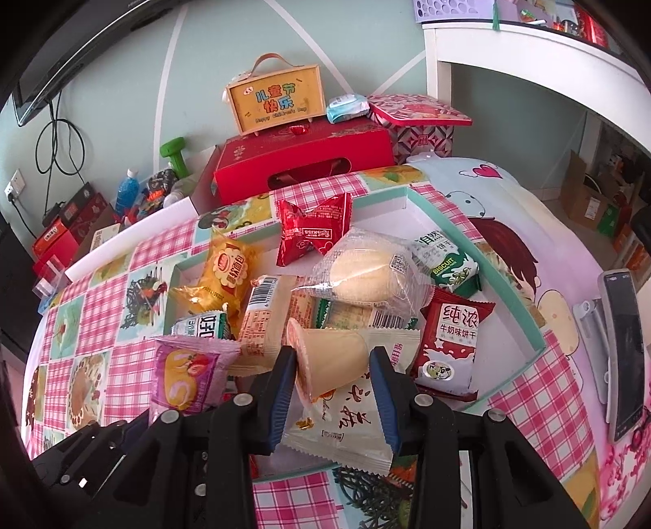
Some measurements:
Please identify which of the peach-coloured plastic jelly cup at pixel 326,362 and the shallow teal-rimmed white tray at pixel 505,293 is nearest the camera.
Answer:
Looks like the peach-coloured plastic jelly cup.
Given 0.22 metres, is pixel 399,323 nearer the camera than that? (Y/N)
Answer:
Y
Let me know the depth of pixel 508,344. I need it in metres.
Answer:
Maybe 0.164 metres.
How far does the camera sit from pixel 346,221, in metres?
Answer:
0.236 metres or so.
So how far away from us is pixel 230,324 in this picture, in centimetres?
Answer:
The camera is 19.8 centimetres from pixel 230,324.
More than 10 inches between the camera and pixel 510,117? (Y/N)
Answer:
Y
